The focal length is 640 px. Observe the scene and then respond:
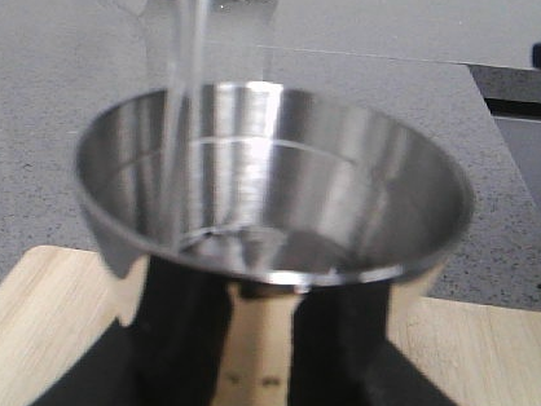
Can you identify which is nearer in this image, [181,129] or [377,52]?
[181,129]

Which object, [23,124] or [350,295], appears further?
[23,124]

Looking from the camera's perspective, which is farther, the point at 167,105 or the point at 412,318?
the point at 412,318

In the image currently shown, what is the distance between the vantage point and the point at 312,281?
0.232 ft

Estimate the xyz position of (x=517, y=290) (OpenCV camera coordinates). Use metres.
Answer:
(0.136, 0.047, 0.367)

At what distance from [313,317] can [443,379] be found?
0.753 ft

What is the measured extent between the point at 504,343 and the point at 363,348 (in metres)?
0.249

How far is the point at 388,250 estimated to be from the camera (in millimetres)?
126

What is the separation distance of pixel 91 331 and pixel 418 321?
0.499 feet

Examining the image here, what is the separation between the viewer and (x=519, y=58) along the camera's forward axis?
751 millimetres

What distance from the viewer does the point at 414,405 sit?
7.9 centimetres

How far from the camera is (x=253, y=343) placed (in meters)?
0.077

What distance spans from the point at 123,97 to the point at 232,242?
17.51 inches

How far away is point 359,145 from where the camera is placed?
12.7cm

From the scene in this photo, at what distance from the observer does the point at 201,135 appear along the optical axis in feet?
0.421

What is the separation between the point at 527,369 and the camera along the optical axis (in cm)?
29.4

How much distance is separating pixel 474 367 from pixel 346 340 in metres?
0.235

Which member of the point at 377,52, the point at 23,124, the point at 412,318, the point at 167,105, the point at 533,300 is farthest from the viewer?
the point at 377,52

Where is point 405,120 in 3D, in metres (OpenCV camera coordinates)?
(0.119, -0.073, 0.565)

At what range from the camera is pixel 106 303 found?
0.304 meters

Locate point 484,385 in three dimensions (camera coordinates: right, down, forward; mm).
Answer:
(90, 76, 283)

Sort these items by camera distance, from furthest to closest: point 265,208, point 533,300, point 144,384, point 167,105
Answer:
point 533,300 > point 265,208 > point 167,105 > point 144,384

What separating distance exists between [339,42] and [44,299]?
55.0cm
